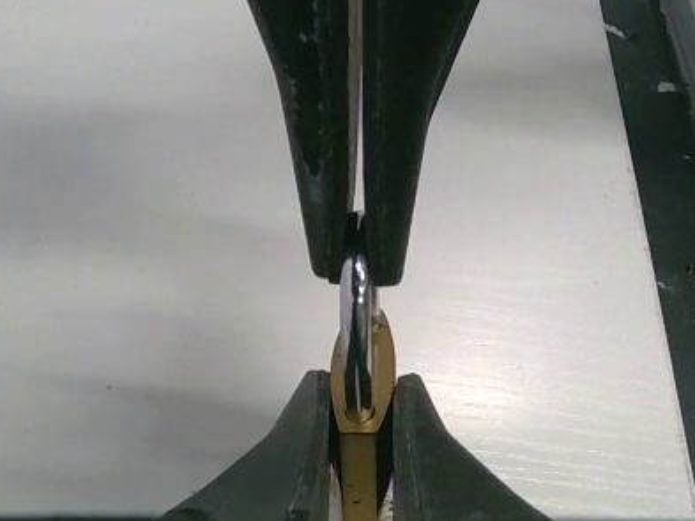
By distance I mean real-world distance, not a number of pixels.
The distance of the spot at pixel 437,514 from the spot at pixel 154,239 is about 6.2 inches.
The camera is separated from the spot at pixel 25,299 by 7.6 inches.
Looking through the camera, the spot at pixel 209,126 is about 9.6 inches away.
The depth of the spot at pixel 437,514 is 2.9 inches.
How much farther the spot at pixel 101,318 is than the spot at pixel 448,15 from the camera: 4.3 inches.
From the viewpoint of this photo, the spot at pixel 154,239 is 8.3 inches away.
